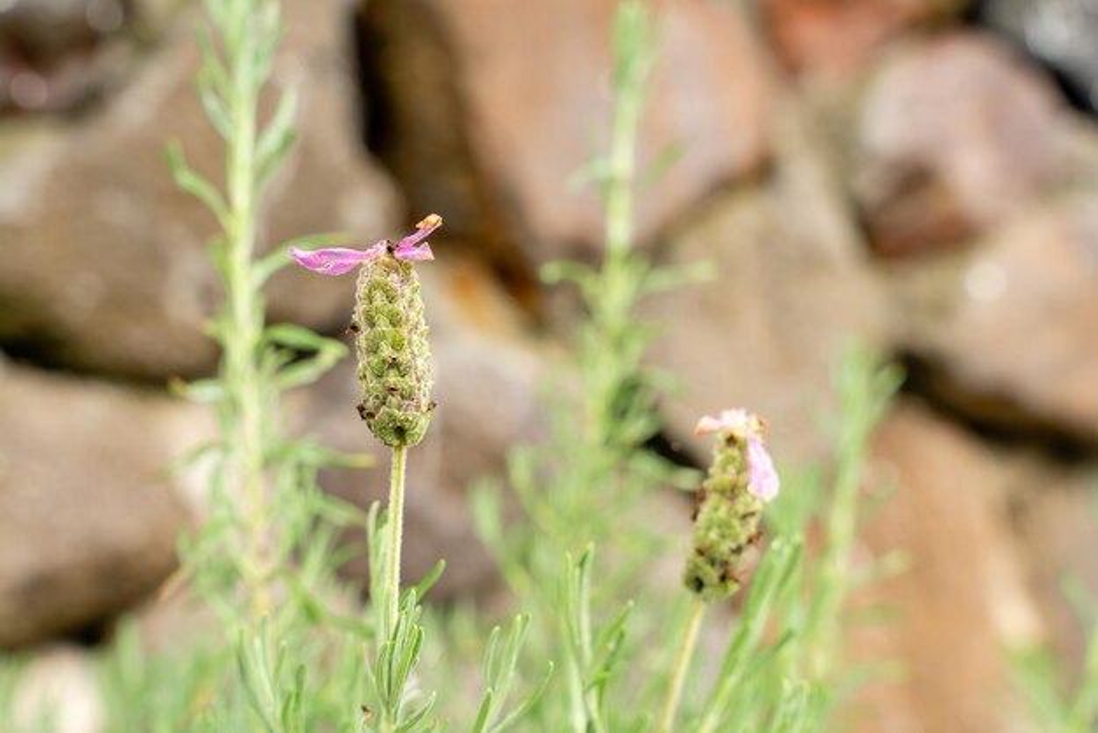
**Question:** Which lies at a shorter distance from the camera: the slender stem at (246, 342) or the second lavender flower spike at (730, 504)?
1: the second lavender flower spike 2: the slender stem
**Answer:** 1

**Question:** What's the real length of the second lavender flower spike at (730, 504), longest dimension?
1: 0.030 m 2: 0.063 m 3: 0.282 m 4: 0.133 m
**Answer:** 1

